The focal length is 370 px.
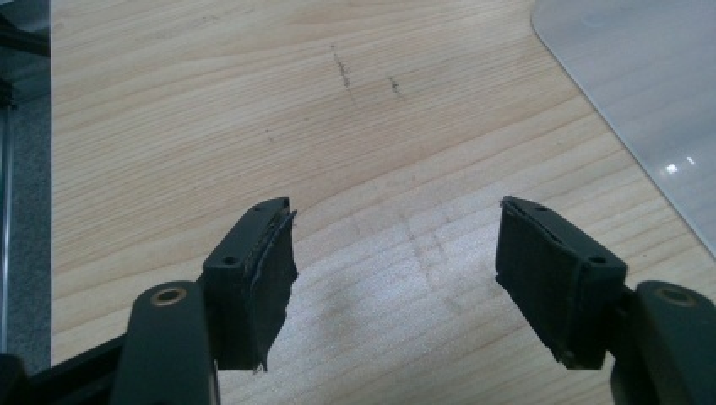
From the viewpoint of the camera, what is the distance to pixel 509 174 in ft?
0.489

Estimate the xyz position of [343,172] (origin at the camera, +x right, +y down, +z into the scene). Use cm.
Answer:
(-0.6, -1.2, 15.7)

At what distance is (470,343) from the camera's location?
0.126 meters

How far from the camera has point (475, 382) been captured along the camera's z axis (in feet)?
0.395

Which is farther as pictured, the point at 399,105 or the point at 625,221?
the point at 399,105

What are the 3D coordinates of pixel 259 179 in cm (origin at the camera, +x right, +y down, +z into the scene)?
(-4.3, -0.9, 16.0)

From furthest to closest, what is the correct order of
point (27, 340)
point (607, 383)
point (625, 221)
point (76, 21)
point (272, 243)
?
point (27, 340), point (76, 21), point (625, 221), point (607, 383), point (272, 243)

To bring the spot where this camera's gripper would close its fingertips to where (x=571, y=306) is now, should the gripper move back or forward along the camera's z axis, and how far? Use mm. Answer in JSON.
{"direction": "back", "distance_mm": 43}

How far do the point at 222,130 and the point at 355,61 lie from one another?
7.3 cm

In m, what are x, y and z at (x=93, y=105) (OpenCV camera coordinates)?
(-0.136, -0.050, 0.188)

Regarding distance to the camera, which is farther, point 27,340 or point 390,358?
point 27,340

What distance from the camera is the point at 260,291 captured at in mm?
75

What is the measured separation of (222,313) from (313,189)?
0.091 metres

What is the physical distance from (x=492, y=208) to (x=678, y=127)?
3.37 inches

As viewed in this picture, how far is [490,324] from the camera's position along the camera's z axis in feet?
0.417

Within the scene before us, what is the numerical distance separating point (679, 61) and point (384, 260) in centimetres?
16.0

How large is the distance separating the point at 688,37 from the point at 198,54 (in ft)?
0.782

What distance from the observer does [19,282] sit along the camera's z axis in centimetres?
80.7

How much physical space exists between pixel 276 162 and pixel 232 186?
22mm

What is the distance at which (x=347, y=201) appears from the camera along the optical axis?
0.152 metres

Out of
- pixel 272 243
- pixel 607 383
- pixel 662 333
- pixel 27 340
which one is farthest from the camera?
pixel 27 340

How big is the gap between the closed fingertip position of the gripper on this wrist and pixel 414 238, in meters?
0.033

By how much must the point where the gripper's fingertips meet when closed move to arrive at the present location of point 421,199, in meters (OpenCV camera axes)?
(0.015, -0.007, 0.036)

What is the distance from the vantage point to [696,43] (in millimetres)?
165

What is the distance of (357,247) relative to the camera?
144 millimetres

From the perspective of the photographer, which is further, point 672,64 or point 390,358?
point 672,64

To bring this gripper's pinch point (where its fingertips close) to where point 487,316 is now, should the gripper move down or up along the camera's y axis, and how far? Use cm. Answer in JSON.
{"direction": "down", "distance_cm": 3.4}
